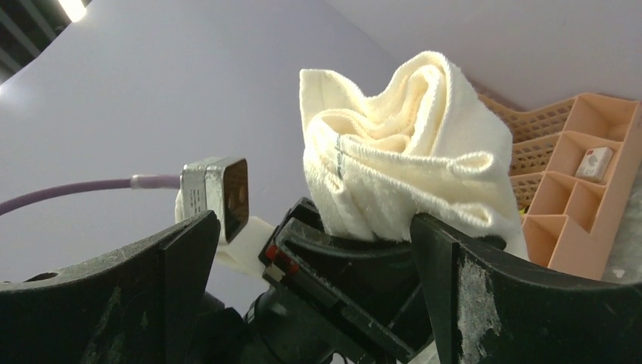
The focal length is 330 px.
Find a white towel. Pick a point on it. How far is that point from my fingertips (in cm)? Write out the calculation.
Where the fingertips would meet: pixel (314, 221), depth ≈ 14.9 cm
White towel: pixel (409, 152), depth ≈ 13.2 cm
Forward = object depth − fingertip depth = 13.2 − 14.9 = -1.7 cm
Right of the fingertips ≈ 3.9 cm
Down from the fingertips ≈ -3.0 cm
Straight-line distance = √(forward² + right² + down²) = √((-1.7)² + 3.9² + (-3.0)²) = 5.2 cm
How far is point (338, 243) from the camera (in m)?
0.177
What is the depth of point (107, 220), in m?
0.580
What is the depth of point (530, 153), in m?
0.598
